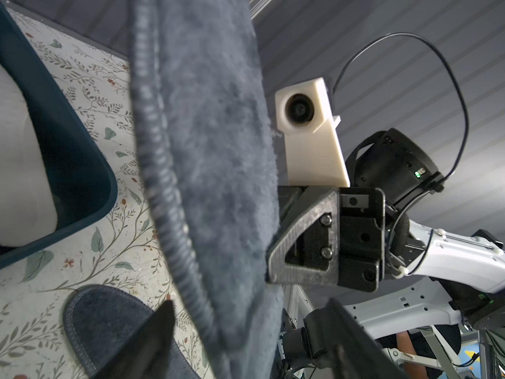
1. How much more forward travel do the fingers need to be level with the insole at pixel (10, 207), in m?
roughly 0.090 metres
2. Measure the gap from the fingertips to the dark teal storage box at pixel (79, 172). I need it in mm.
roughly 248 millimetres
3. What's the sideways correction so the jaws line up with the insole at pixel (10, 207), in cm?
left by 20.0 centimetres
